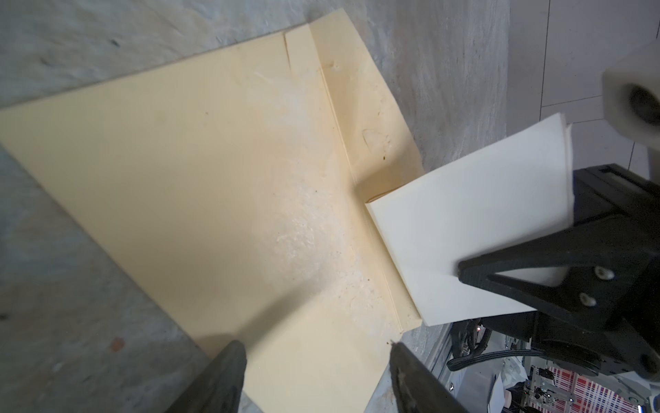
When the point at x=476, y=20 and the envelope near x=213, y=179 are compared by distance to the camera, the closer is the envelope near x=213, y=179.
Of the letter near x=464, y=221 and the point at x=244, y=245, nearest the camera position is the point at x=244, y=245.
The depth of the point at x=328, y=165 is 4.8 in.
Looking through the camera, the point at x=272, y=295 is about 4.2 in away.
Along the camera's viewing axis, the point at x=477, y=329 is 15.4 in out.
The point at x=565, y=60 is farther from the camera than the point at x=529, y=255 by 11.4 in.
